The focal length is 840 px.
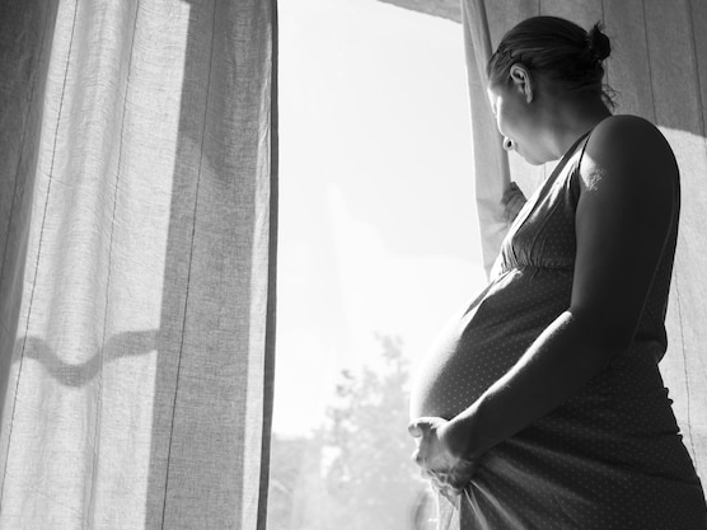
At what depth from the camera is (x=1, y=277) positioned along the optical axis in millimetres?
1136

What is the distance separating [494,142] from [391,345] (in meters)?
0.45

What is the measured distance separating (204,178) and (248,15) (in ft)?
1.08

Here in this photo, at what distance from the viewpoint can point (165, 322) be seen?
50.1 inches

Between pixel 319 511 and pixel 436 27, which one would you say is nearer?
pixel 319 511

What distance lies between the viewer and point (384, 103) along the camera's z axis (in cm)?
183

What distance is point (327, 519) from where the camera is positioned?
1.54m

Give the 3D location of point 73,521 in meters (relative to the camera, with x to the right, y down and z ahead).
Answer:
(-0.38, 0.35, 1.15)

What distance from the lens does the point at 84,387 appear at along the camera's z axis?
121 cm

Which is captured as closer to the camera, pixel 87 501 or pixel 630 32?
pixel 87 501

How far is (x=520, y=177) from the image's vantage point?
1.72 meters

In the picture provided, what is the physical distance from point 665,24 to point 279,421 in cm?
138

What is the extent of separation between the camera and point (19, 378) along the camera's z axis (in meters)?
1.17

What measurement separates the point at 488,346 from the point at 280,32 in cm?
103

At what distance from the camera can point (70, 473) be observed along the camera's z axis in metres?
1.17

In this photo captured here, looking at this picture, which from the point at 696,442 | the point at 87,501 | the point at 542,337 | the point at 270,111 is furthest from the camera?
the point at 696,442

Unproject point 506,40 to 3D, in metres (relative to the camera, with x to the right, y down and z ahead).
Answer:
(0.20, -0.29, 1.09)

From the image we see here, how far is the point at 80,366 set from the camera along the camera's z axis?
1207mm

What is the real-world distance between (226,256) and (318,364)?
1.05ft

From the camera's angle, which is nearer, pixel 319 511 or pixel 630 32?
pixel 319 511

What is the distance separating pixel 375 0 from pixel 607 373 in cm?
131

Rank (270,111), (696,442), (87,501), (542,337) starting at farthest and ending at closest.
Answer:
1. (696,442)
2. (270,111)
3. (87,501)
4. (542,337)

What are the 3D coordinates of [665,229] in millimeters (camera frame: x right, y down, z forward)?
(310, -35, 831)
